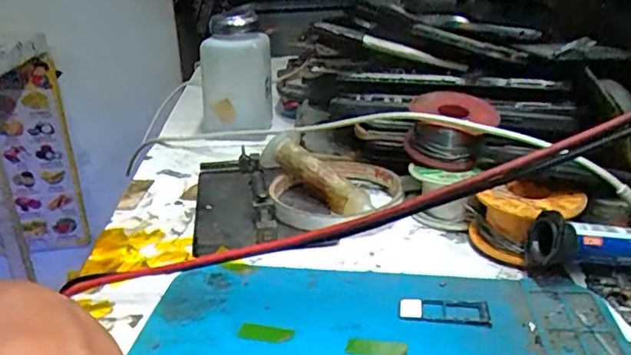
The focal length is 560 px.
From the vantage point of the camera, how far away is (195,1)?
1.42m

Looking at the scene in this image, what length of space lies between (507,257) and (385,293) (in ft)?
0.23

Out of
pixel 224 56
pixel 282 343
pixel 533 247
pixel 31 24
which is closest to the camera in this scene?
pixel 282 343

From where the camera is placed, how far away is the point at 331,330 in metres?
0.24

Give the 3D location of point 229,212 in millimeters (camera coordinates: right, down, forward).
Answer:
(-52, 21, 337)

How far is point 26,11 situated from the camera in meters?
1.42

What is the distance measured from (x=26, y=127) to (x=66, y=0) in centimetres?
34.7

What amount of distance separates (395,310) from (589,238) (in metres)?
0.09

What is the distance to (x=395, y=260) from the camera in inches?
12.15

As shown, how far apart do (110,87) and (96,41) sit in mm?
122

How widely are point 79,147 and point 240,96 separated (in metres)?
1.15

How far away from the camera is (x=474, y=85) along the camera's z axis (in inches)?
13.90

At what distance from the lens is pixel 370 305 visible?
0.25 meters

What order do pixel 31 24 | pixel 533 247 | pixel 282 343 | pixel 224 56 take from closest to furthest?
pixel 282 343, pixel 533 247, pixel 224 56, pixel 31 24

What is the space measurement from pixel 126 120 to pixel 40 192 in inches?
12.19

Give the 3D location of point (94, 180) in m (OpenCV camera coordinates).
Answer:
(-0.593, 0.007, 1.498)

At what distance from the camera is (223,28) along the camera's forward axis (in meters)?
0.46

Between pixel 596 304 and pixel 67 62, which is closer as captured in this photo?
pixel 596 304

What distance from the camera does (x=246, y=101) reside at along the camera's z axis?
0.48 metres

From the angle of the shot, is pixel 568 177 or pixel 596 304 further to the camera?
pixel 568 177

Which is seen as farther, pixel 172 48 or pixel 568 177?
pixel 172 48

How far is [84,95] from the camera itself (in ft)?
4.85

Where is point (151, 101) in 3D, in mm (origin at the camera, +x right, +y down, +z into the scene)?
(-432, -201, 1476)
